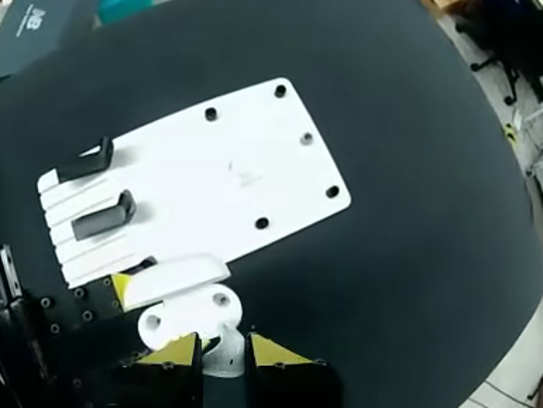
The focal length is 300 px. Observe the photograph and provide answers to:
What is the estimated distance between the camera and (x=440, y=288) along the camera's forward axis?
324 mm

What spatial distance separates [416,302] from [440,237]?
0.087 metres

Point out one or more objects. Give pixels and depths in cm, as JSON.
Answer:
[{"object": "open case", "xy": [185, 316], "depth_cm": 12.7}]

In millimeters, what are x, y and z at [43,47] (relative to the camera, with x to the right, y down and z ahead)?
(-437, -332, 404)

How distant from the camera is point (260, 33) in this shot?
0.335 m

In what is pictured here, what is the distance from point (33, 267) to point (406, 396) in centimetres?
46.7

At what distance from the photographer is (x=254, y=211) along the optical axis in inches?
11.17

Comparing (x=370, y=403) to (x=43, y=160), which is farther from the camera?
(x=370, y=403)

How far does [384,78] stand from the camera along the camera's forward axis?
1.181 feet

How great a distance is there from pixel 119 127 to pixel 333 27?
31.3 centimetres

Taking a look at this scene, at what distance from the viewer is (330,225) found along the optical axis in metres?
0.305

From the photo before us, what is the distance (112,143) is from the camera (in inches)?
9.30

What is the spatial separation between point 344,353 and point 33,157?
41.1 centimetres

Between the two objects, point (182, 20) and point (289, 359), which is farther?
point (182, 20)

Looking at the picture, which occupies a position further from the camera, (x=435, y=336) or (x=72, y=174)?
(x=435, y=336)

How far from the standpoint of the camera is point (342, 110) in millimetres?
334

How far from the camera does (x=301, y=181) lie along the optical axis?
0.299 meters

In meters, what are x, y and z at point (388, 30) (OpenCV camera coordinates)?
(0.194, -0.272, 0.387)
